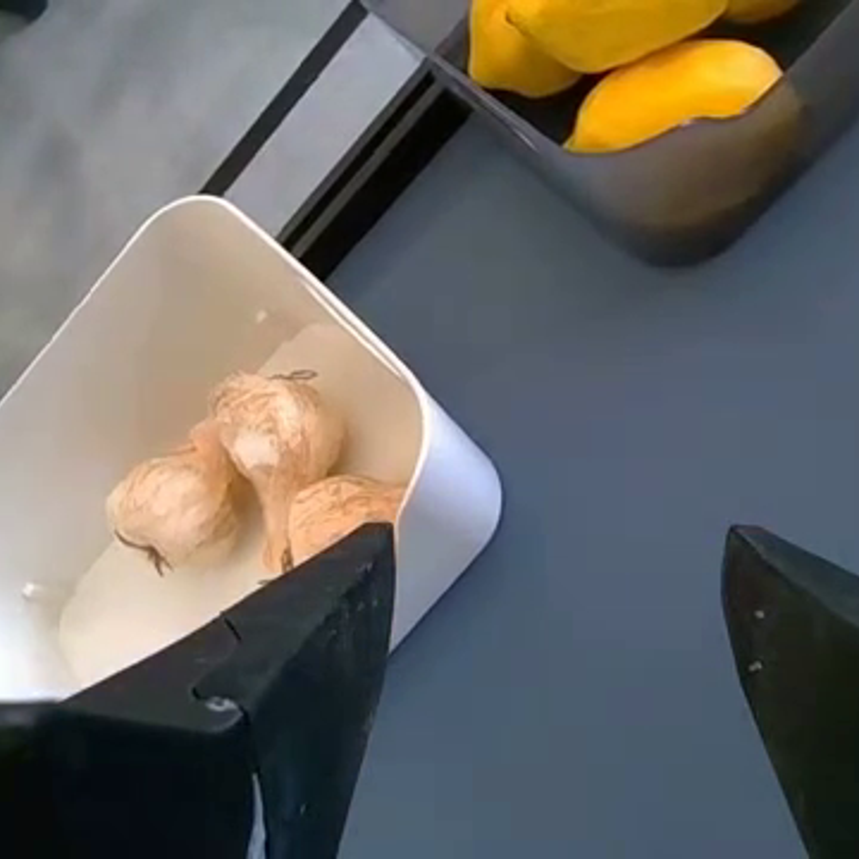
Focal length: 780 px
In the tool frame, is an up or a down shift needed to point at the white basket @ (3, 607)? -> Down
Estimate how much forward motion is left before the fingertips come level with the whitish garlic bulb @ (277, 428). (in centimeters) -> Around 15.3cm
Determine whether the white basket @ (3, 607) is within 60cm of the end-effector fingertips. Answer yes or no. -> Yes
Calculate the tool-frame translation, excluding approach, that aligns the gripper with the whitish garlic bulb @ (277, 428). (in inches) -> 3.1in left; 1.2in down
